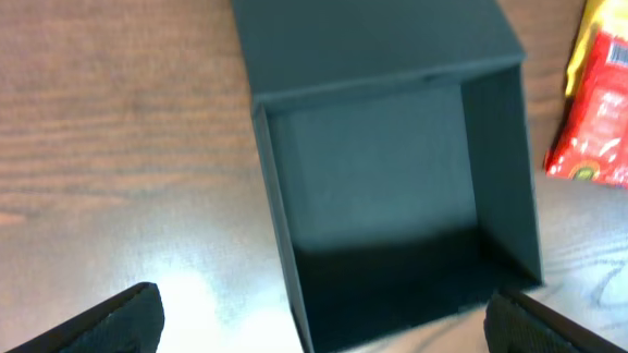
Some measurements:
### Range to the surface at (x=62, y=67) (mm)? A rough figure will do.
269 mm

### What distance is the surface at (x=160, y=274) from the camera at (mm)? A rough figure will do.
297 mm

### For the log: distance between the surface at (x=475, y=29) and the surface at (x=480, y=227) (mm)? A rough figure will do.
184 mm

### how about the surface at (x=475, y=29), is it farther than 130 mm from the camera
(Y/N)
Y

### Tell me how far into the scene the surface at (x=480, y=227) sits, measured from the camera. Measure in mm. A rough figure will do.
343 mm

